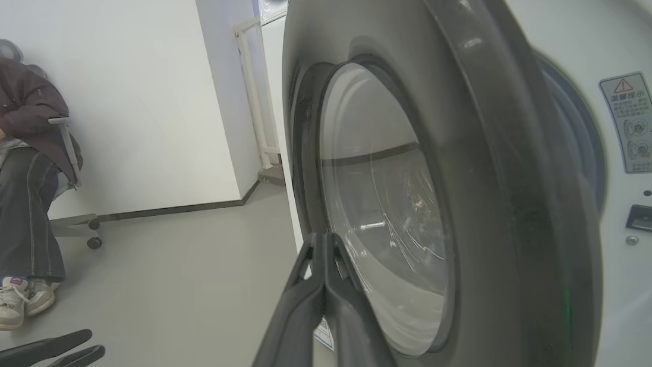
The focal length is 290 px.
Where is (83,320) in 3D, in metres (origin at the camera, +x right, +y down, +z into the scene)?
(-0.753, 0.427, 0.842)

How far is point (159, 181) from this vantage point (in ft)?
5.294

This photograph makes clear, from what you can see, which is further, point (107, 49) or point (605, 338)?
point (107, 49)

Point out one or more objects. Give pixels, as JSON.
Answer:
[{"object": "door", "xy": [499, 188]}]

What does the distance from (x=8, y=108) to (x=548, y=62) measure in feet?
5.637

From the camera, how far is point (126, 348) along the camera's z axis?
2.354ft

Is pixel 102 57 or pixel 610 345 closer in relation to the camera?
pixel 610 345

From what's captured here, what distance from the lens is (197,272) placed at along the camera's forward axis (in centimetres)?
103.1

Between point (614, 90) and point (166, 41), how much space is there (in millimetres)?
1653

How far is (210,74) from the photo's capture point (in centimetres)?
143.5

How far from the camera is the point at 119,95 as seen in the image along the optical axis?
1.477 meters

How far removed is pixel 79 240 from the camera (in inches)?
57.29

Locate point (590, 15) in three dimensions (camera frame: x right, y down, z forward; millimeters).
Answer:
(201, -128, 221)

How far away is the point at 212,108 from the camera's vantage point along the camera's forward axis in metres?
1.488

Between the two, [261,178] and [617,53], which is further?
[261,178]

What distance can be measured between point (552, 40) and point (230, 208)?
5.145 feet

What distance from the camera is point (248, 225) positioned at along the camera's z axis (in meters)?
1.374

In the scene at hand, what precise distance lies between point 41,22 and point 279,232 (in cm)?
161.1
